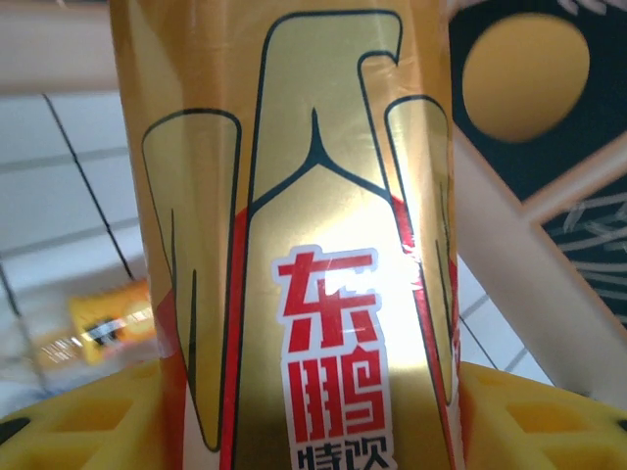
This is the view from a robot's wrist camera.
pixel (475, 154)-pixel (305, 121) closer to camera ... Pixel (305, 121)
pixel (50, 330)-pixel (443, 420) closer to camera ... Pixel (443, 420)
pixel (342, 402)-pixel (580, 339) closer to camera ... Pixel (342, 402)
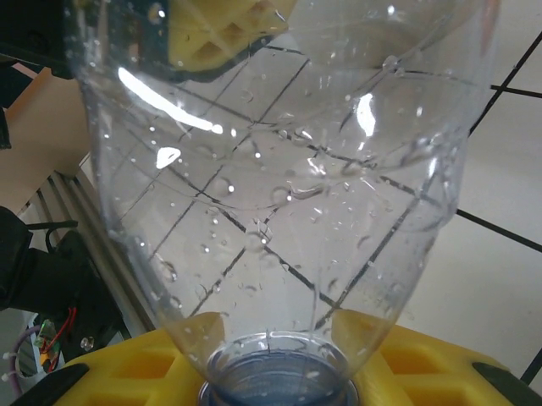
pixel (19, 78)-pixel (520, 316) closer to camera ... Pixel (520, 316)
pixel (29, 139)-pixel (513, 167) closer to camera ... Pixel (513, 167)
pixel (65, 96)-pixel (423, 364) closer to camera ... Pixel (423, 364)
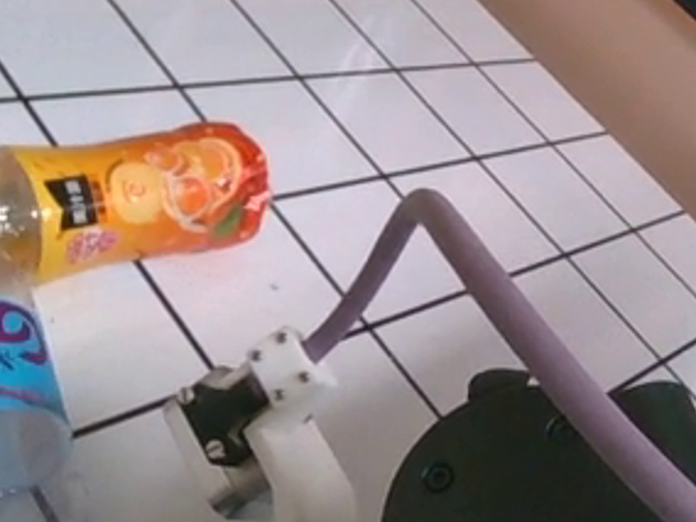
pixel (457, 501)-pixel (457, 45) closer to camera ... Pixel (457, 501)
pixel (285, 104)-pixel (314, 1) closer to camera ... Pixel (285, 104)
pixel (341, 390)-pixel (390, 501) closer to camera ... Pixel (390, 501)
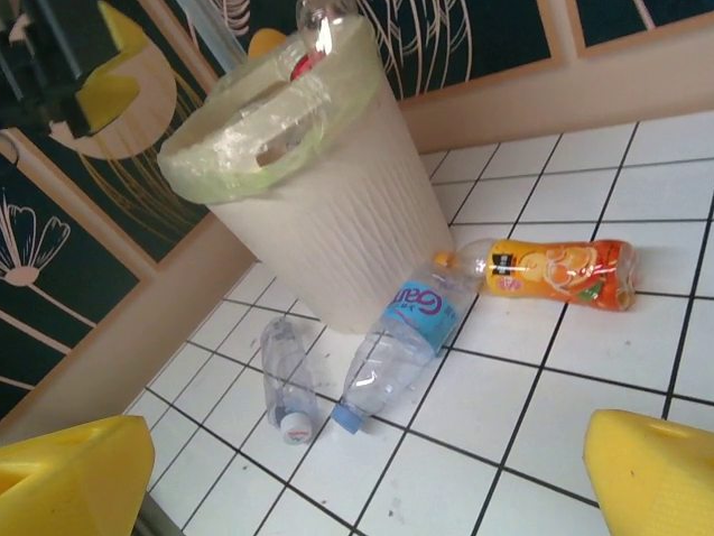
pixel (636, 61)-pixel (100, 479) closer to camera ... Pixel (100, 479)
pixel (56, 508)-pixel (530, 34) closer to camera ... Pixel (56, 508)
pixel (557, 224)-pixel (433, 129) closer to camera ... Pixel (557, 224)
